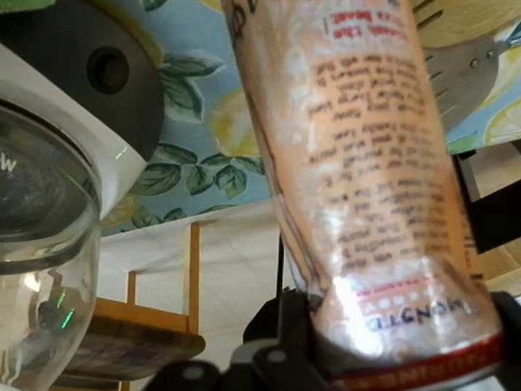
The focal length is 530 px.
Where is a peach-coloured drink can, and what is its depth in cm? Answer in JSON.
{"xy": [370, 173], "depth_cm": 14.0}
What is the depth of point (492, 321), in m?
0.142
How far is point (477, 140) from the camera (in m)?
0.405
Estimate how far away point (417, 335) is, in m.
0.134
